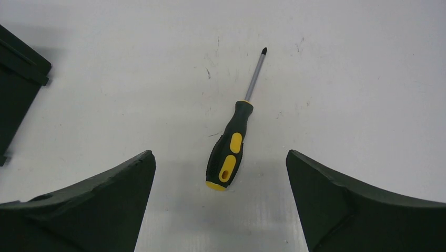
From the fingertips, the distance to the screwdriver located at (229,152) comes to 37 millimetres.
